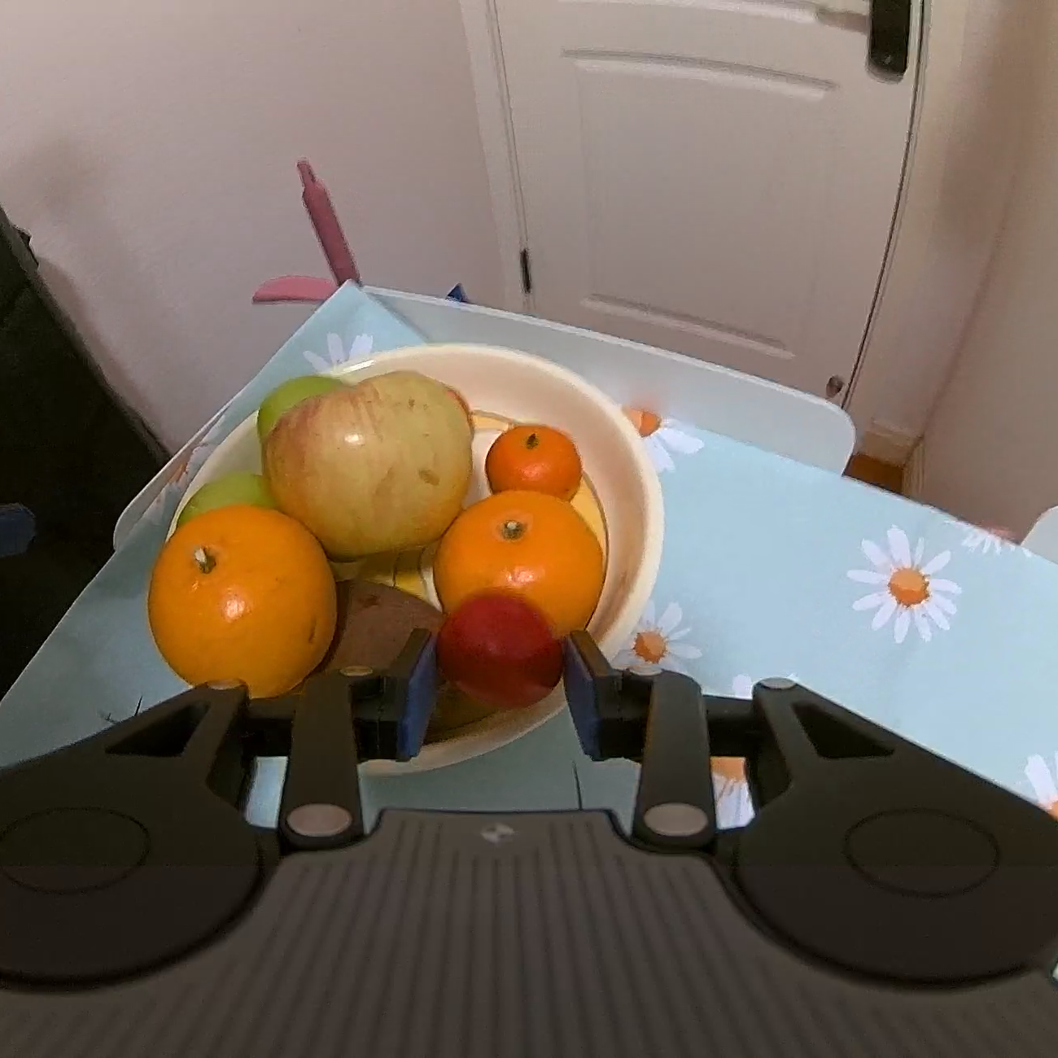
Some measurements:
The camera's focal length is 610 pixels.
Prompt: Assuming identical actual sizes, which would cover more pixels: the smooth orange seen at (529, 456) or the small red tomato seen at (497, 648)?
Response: the small red tomato

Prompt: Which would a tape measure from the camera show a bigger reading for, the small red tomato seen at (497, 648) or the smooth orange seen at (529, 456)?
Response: the smooth orange

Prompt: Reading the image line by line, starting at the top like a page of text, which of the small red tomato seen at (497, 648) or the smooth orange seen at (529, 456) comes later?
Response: the small red tomato

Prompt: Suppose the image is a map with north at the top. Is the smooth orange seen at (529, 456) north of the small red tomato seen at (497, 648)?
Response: yes

